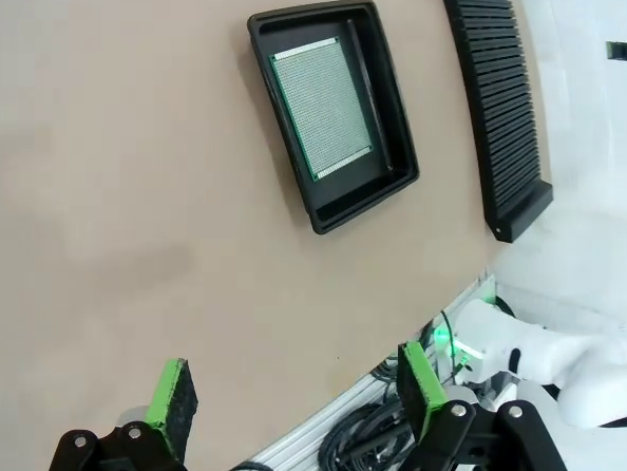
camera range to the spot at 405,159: 37.3 centimetres
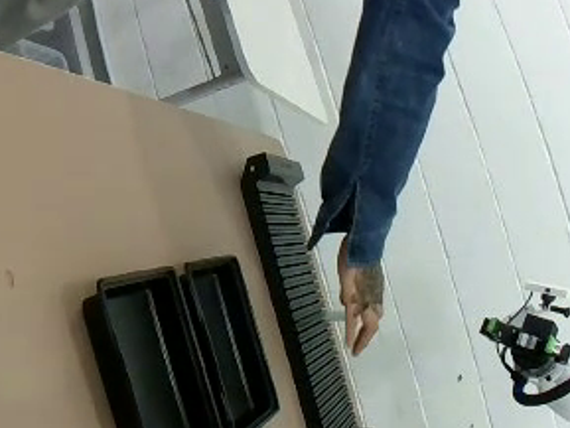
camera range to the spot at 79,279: 55.9 centimetres
